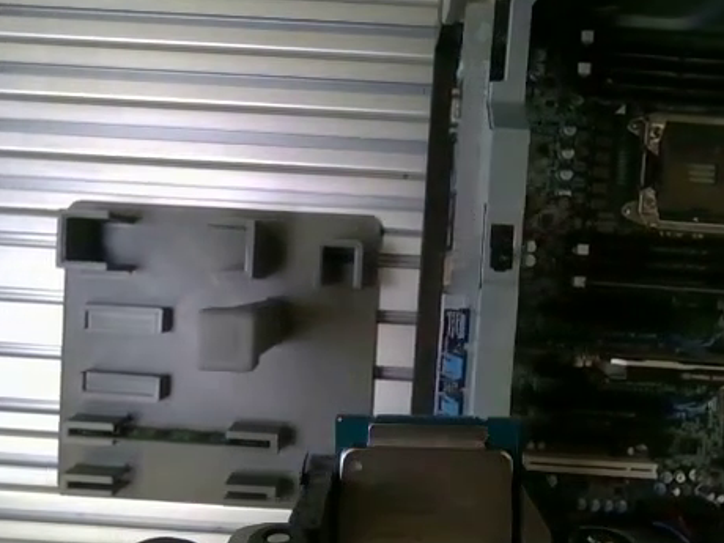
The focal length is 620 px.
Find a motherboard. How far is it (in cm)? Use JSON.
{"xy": [709, 147], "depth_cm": 40.6}
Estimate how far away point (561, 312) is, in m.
0.412
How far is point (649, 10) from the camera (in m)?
0.387
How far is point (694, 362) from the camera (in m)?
0.344
